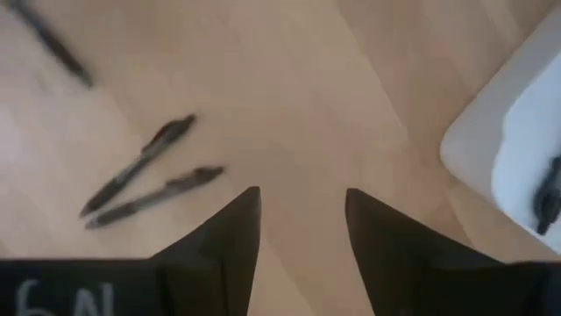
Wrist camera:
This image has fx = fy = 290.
Relative to the gripper, how far over to the left or right is the black pen at x=203, y=175 in m? Round it.
0.07 left
How much more must the gripper move forward for its fingers to be level with the black pen at x=203, y=175 in m? Round it. Leave out the unit.
0.12
